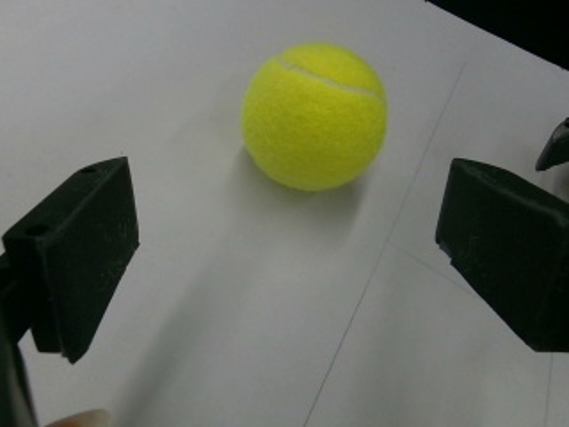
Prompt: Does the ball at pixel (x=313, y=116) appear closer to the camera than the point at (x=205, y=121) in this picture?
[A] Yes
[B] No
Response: A

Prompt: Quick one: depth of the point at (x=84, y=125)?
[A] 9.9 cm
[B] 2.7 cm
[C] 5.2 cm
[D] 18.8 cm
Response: D

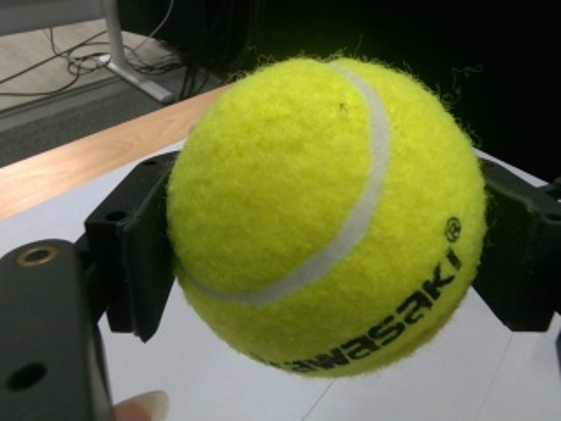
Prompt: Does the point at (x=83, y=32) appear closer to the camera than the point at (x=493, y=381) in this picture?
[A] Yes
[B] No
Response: B

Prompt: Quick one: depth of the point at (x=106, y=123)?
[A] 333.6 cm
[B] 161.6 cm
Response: B

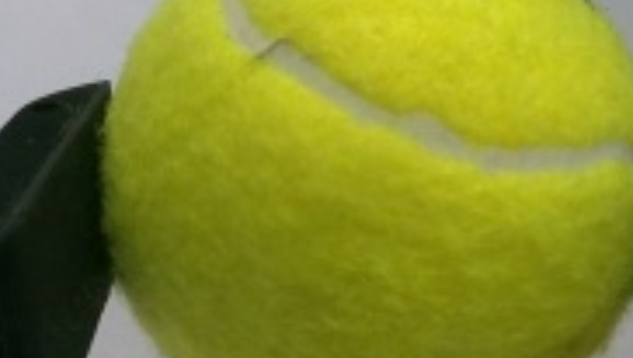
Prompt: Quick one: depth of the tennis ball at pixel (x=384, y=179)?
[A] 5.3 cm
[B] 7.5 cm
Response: B

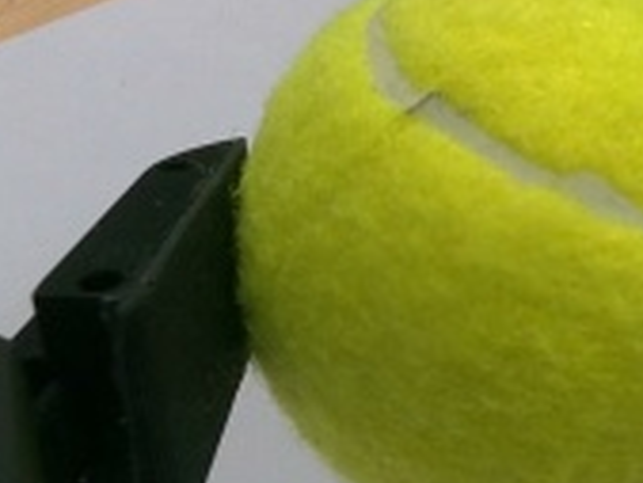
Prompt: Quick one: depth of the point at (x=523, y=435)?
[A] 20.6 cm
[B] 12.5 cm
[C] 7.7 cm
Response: C

